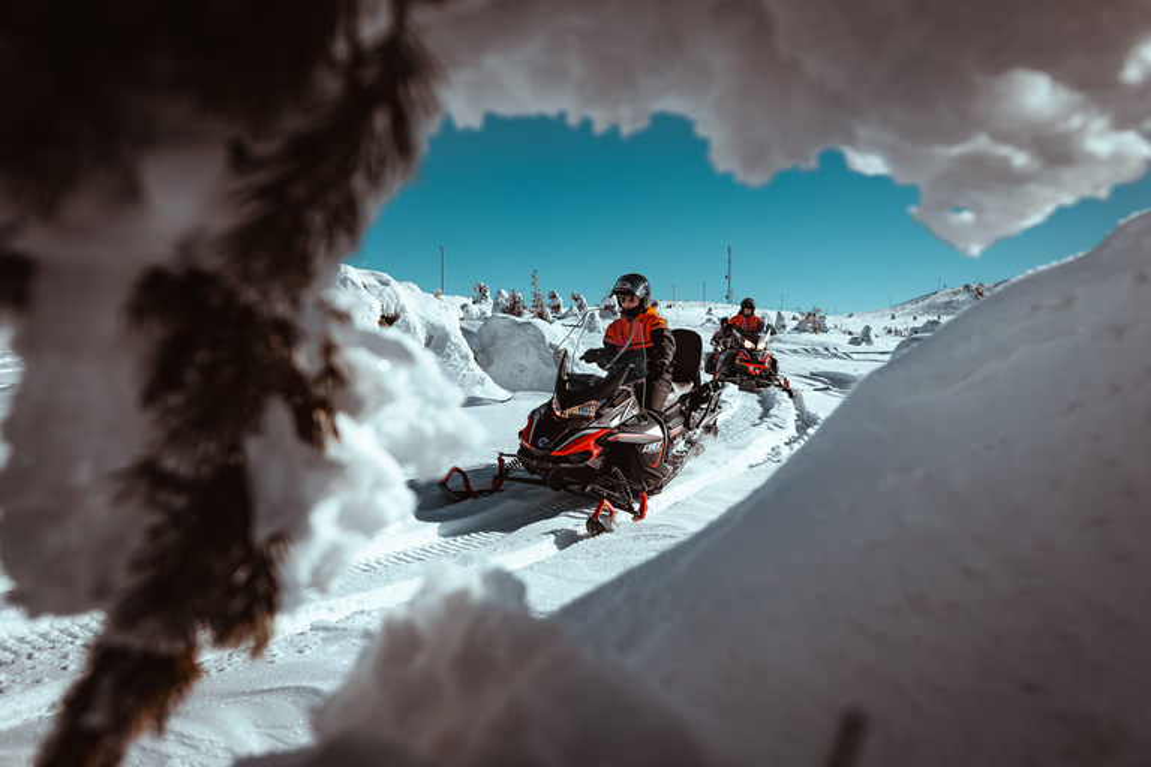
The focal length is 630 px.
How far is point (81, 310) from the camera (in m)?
1.316
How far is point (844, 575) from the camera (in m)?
1.638
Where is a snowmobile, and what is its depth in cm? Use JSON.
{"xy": [610, 433], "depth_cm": 426.6}
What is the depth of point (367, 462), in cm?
148.1
